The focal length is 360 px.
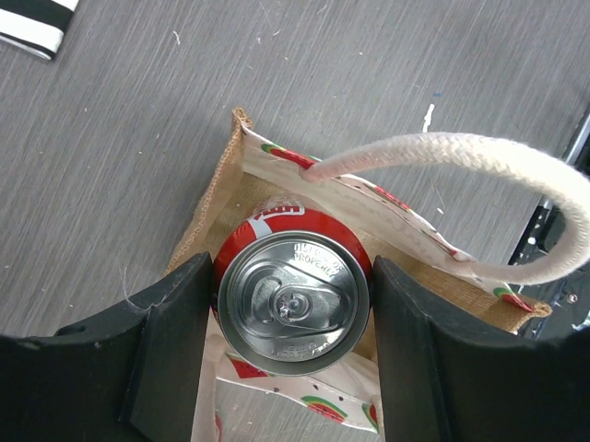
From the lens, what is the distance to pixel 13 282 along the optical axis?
0.314 m

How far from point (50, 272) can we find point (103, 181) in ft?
0.308

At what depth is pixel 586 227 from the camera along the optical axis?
109mm

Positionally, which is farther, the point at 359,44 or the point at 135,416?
the point at 359,44

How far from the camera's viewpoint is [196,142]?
326 mm

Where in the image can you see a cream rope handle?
(462,152)

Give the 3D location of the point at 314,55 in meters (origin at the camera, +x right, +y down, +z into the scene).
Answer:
(0.018, -0.155, 0.334)

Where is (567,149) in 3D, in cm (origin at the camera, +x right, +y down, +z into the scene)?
(28.8, -7.7, 37.7)

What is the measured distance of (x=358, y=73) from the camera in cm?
34.1

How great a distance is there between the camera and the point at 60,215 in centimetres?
31.5

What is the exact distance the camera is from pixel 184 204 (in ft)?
1.081

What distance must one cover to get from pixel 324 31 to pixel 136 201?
0.761ft

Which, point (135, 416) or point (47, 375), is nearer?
point (47, 375)

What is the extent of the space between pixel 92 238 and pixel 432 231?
28.4 cm

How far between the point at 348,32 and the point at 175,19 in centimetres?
15.7

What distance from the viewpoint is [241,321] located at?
0.128 m

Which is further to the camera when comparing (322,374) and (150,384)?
(322,374)

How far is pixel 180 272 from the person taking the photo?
4.77 inches
